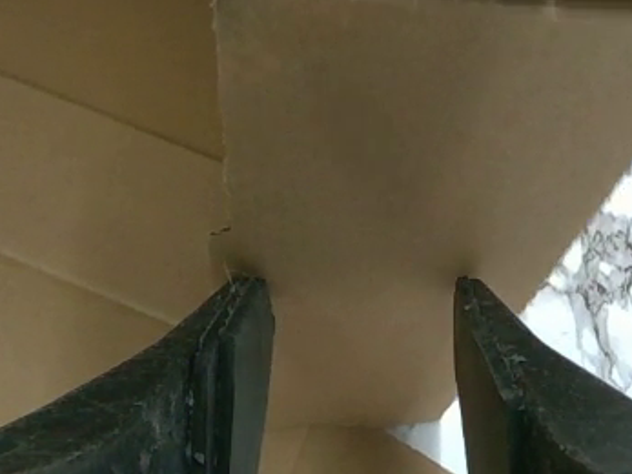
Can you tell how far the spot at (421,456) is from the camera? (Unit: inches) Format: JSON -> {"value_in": 9.1}
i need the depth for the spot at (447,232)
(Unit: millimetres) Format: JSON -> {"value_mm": 134}
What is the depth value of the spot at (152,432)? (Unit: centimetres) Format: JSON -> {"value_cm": 8.1}
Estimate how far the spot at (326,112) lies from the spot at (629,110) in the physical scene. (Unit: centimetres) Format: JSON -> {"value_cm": 4.0}
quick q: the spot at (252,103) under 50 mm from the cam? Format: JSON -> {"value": false}
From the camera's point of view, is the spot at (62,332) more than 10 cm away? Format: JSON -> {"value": true}
